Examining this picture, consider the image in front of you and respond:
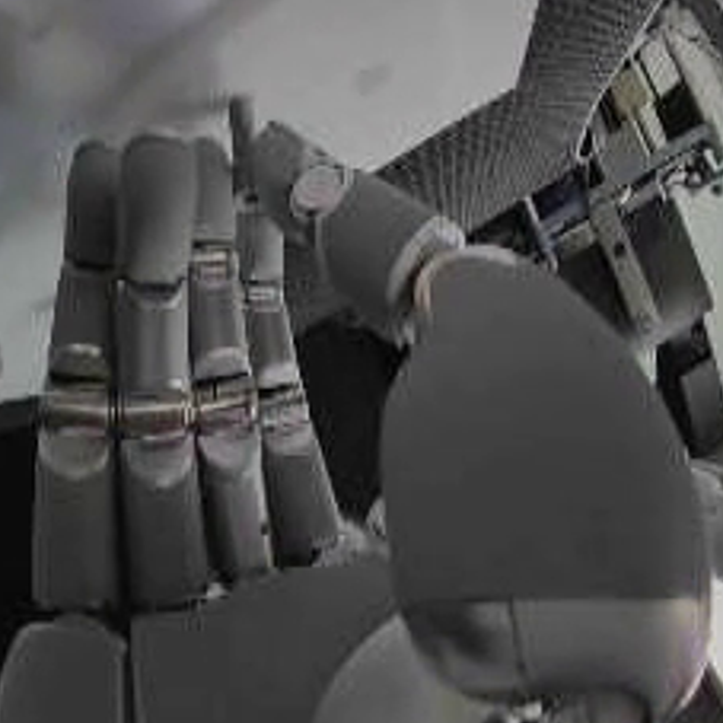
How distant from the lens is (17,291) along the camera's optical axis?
147mm

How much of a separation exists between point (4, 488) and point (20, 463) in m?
0.03

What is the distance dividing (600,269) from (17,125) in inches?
55.59

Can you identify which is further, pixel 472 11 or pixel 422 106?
pixel 422 106

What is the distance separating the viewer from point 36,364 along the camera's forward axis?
0.23 m

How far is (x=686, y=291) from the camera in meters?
1.09

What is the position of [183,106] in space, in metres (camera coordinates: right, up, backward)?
(-0.054, 0.062, -0.113)

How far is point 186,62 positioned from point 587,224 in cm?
140.2

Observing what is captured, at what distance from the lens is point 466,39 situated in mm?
157

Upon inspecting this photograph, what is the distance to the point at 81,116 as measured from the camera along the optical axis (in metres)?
0.09

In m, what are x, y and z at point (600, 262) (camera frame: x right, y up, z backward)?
(0.750, 0.234, -1.201)

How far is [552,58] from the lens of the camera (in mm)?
219

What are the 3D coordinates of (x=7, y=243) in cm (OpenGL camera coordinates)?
(-12.7, 3.1, -11.9)

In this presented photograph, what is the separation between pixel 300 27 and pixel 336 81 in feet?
0.12

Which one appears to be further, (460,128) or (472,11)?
(460,128)

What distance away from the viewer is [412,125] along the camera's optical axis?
0.702ft

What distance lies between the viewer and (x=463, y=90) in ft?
0.67

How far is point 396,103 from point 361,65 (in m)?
0.04

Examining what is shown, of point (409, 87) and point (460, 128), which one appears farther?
point (460, 128)

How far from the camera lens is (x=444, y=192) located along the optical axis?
0.39m

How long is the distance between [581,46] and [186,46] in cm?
24.1
